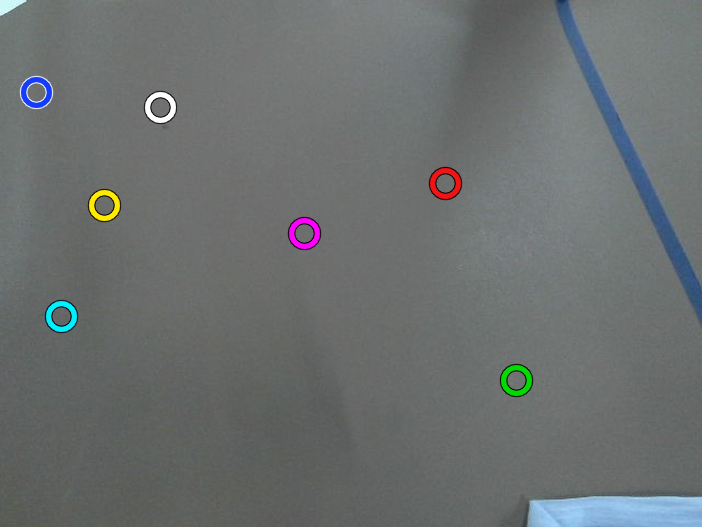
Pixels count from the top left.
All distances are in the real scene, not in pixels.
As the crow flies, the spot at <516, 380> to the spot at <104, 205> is 248 mm.
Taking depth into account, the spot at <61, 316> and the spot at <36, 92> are 157 mm apart.
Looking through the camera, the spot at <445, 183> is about 302 mm away.
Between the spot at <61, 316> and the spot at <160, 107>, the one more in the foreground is the spot at <61, 316>.
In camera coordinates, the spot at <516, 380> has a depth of 259 mm.
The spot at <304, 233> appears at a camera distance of 290 mm.
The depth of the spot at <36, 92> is 327 mm.
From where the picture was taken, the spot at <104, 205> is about 296 mm away.
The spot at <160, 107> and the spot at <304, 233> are 129 mm apart.
